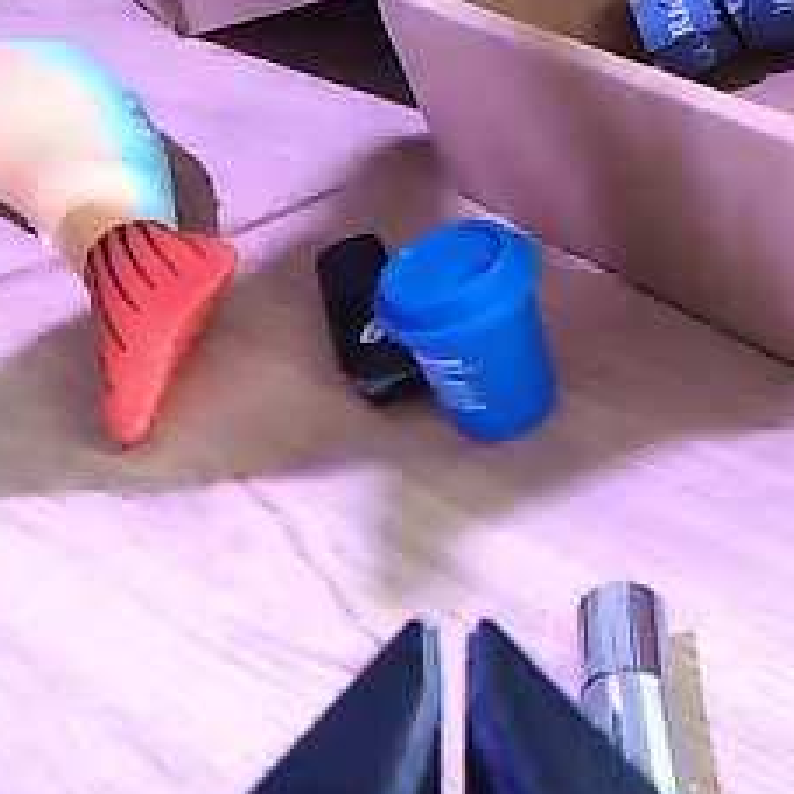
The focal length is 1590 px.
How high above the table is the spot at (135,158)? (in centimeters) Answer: 3.3 cm
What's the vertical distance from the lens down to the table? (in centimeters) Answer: 23.2 cm
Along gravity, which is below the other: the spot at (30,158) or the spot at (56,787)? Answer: the spot at (56,787)
